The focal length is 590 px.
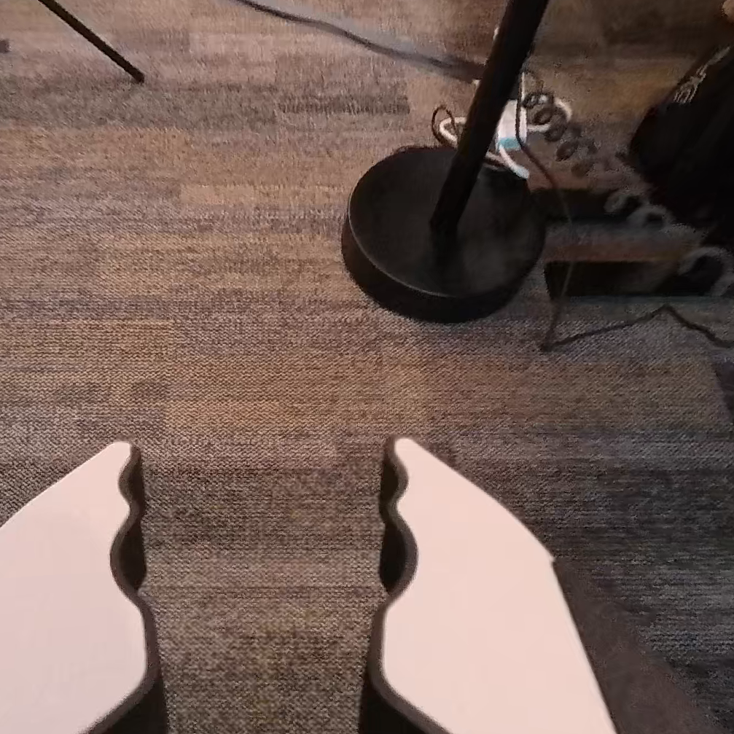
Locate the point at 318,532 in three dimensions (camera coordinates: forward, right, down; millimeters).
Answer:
(923, -84, 274)

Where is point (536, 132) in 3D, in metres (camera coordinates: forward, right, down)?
(1.512, 0.342, -0.486)

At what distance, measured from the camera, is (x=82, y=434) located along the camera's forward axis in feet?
3.081

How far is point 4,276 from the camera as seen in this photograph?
1084mm

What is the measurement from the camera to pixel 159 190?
126.1 cm

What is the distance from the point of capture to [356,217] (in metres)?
1.191

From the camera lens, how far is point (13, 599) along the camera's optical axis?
0.071m

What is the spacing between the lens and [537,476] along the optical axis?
1047 mm

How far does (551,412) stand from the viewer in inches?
44.17

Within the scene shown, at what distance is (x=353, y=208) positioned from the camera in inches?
47.25

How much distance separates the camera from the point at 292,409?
1.037 m

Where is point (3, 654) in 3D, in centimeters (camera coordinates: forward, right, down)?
(6.3, -4.6, 3.6)
